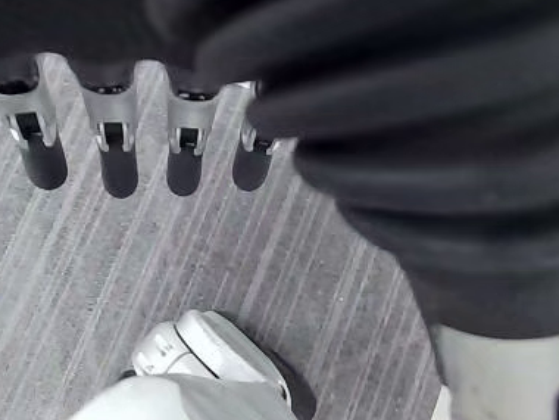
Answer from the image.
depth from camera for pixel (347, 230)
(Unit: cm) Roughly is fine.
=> approx. 65 centimetres
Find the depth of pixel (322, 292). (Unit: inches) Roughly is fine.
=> approx. 25 inches
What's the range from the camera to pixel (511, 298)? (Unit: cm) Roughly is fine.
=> approx. 8 centimetres
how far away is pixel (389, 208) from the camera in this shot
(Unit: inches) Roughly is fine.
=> approx. 3 inches
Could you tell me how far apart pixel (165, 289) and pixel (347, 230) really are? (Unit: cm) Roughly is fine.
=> approx. 27 centimetres
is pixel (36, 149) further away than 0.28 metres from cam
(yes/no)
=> no
